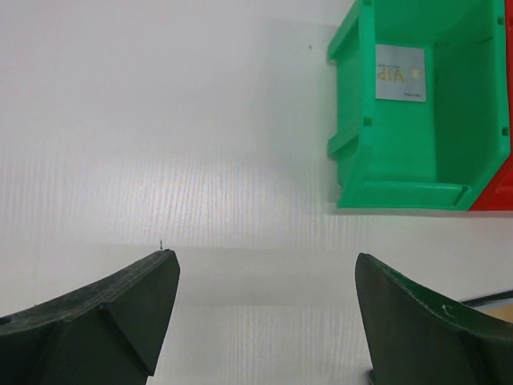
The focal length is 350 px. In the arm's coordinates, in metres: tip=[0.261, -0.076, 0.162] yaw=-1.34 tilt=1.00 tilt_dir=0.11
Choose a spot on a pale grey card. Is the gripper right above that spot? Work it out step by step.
Pale grey card: at (400, 74)
Spot straight below the gripper: (240, 254)
Error right in the image ≈ 0.149 m
Error up in the image ≈ 0.171 m
Image right, in the arm's axes = (cos(yaw), sin(yaw)) = (cos(-1.34), sin(-1.34)) = (0.229, -0.973)
Image up, in the arm's axes = (-sin(yaw), cos(yaw)) = (0.973, 0.229)
Move = error right · image right + error up · image up = 0.149 · (0.229, -0.973) + 0.171 · (0.973, 0.229) = (0.201, -0.106) m
New position = tip + move = (0.261, -0.076) + (0.201, -0.106) = (0.462, -0.182) m
Distance to move = √(0.201² + (-0.106)²) = 0.227 m
Lined up (within 0.02 m)? 0.227 ≥ 0.02, so no
